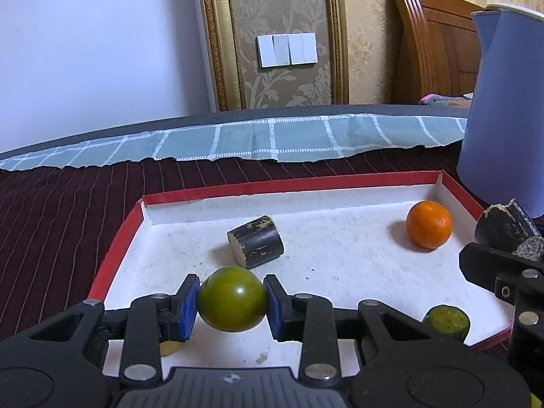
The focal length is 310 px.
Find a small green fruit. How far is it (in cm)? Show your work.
Location: (232, 300)
Opposite edges: (231, 266), (231, 332)
Size in pixels = 332 - 266 = 66 px
Real size ≈ 3.0 cm
Depth = focal length · real size / size in pixels = 310 · 3.0 / 66 = 14.1 cm
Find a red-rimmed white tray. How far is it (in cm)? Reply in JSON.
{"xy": [316, 184], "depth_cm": 28.0}
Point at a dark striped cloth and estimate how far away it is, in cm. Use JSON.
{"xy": [28, 243], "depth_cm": 30.6}
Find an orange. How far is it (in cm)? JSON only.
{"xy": [428, 224], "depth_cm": 21.4}
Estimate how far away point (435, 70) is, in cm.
79.0
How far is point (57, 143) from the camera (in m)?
0.614
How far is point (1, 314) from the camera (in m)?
0.217
